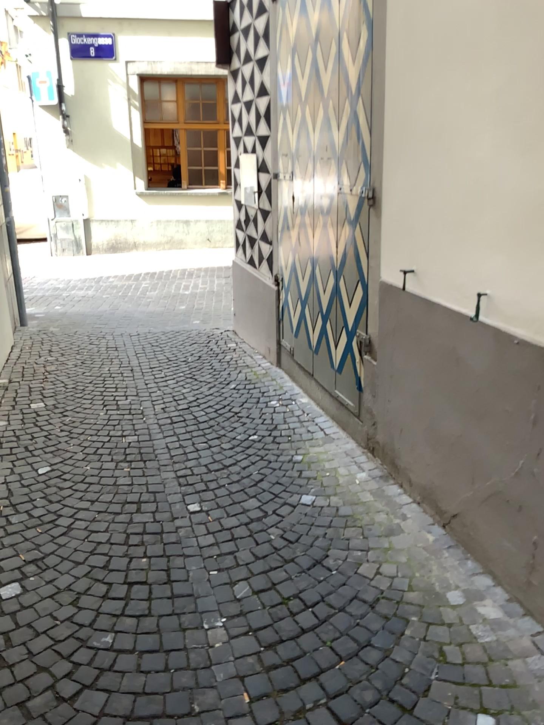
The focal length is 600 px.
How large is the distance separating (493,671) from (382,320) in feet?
5.33

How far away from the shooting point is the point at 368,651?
202 centimetres

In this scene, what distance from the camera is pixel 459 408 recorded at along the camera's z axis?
2.42 m

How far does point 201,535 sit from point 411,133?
1970 millimetres

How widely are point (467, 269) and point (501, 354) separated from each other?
1.19 feet

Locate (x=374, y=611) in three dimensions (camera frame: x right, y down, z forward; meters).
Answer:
(0.38, 0.94, 2.19)

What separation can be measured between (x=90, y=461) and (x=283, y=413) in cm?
129

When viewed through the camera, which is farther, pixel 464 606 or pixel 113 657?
pixel 464 606

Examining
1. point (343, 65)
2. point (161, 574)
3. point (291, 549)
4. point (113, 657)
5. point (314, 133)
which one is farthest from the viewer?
point (314, 133)

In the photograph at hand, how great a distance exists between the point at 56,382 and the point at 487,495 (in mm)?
3391

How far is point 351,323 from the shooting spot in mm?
3359

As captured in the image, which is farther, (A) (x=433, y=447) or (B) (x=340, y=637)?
(A) (x=433, y=447)

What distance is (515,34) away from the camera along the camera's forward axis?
6.15 feet

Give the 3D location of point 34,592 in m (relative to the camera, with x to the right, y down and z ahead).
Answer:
(-0.89, 0.89, 2.26)

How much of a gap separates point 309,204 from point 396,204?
3.66 feet

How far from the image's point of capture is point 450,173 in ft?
7.50

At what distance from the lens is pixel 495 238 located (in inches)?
82.9

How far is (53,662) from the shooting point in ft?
6.40

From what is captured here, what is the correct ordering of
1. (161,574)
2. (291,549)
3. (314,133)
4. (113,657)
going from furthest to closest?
(314,133), (291,549), (161,574), (113,657)

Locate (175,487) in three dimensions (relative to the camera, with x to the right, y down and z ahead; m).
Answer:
(-0.49, 0.69, 3.11)

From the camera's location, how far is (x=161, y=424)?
3.88m

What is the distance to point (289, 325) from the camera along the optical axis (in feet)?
14.5

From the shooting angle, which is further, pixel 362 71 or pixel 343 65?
pixel 343 65
